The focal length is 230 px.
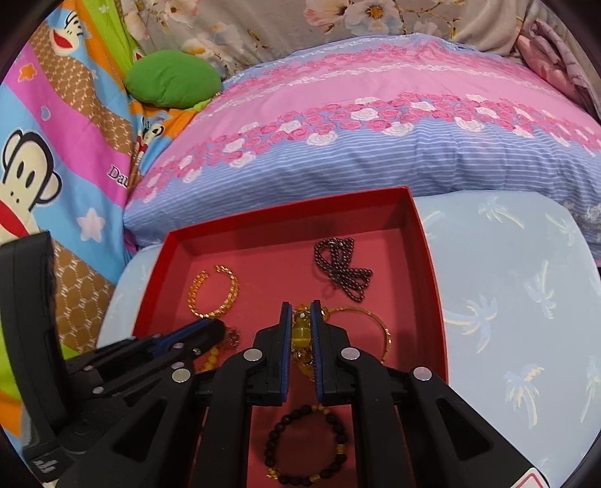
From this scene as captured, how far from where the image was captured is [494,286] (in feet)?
0.439

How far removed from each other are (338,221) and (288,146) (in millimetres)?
136

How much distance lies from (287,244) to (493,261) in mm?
188

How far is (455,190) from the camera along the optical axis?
8.20 inches

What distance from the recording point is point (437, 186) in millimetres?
213

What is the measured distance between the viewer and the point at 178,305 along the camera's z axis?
8.86 inches

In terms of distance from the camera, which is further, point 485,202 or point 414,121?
point 414,121

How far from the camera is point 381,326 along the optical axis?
0.501ft

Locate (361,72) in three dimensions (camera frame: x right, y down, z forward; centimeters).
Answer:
(13.1, -39.4, 38.5)

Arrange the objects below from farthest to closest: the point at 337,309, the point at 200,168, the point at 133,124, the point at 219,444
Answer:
the point at 133,124 > the point at 200,168 > the point at 337,309 > the point at 219,444

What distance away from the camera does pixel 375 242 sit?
192 millimetres

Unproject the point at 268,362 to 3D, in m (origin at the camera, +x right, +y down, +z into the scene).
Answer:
(-0.011, 0.038, 0.074)

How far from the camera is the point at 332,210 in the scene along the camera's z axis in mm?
183

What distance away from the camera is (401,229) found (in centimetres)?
18.7

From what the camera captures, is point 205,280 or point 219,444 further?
point 205,280

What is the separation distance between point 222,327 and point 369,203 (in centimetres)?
14.8

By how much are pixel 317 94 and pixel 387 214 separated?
316mm

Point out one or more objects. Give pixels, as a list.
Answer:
- thin plain gold bangle [376,327]
